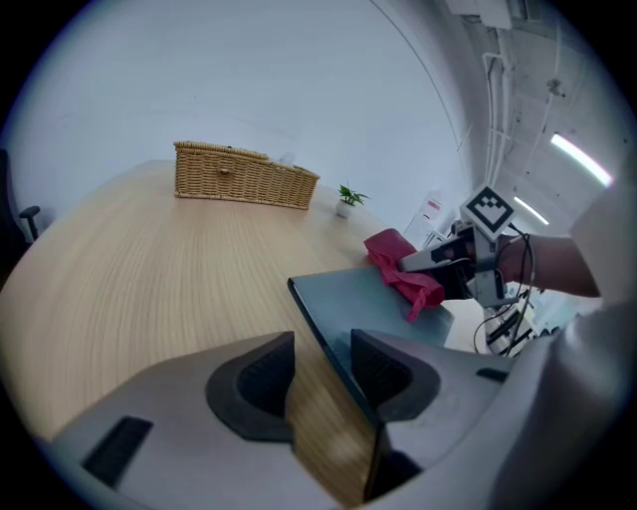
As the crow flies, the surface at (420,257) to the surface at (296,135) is 88.3cm.
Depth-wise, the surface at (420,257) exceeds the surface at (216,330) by 11.1cm.
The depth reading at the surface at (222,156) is 21.0cm.
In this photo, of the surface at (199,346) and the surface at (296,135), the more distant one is the surface at (296,135).
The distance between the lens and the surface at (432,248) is 19.3cm.
